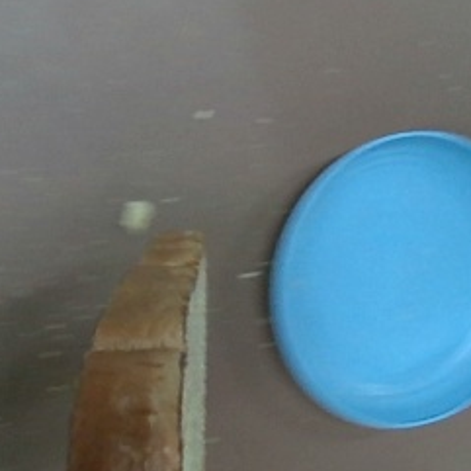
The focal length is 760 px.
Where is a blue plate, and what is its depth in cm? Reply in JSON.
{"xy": [411, 264], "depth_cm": 51.6}
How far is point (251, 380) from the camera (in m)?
0.502
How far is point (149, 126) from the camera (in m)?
0.465
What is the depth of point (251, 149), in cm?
48.3
